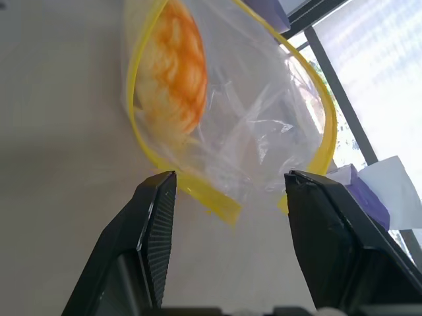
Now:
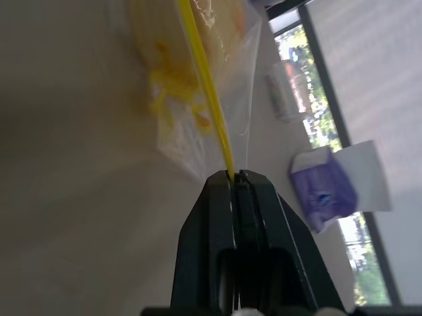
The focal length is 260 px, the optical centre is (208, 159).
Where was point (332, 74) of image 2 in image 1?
[347, 90]
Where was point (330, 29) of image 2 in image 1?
[339, 47]
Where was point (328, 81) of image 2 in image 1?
[343, 97]
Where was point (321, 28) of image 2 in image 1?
[329, 47]
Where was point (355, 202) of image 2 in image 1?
[388, 221]
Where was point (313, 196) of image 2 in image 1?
hidden
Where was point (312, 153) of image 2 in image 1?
[336, 174]
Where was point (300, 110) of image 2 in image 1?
[318, 132]
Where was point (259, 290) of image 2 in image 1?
on the gripper
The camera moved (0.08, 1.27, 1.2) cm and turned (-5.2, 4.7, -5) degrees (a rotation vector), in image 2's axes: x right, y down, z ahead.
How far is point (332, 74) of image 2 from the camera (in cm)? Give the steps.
Match in image 1: (347, 90)
Lens distortion: small
With the camera's turn undone = (347, 90) rotated by (5.2, -4.7, 5) degrees = (330, 79)
Disparity in y = 79 − 74 = 5 px, too small to triangulate
Depth ≈ 78.0 cm
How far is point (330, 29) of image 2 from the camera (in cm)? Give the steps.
Match in image 1: (339, 47)
Lens distortion: small
With the camera's turn undone = (339, 47) rotated by (5.2, -4.7, 5) degrees = (328, 34)
Disparity in y = 34 − 29 = 5 px, too small to triangulate
Depth ≈ 77.6 cm
